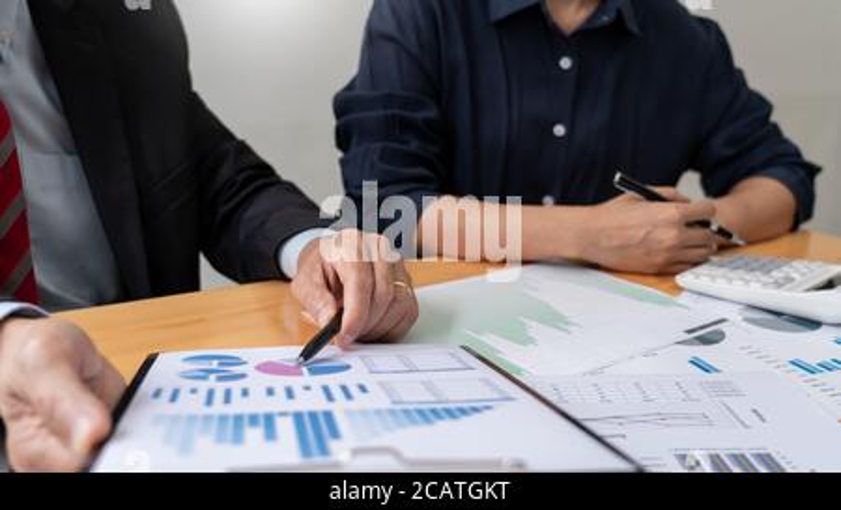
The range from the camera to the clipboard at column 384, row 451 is 50.8 centimeters.
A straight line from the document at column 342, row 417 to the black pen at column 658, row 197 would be 46.1 centimeters long.
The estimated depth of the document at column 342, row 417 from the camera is 53.8 centimeters.
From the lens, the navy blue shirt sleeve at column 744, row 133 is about 113.3 centimeters away.
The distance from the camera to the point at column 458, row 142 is 107.5 centimeters.
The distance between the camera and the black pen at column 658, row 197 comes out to 92.3 centimeters.
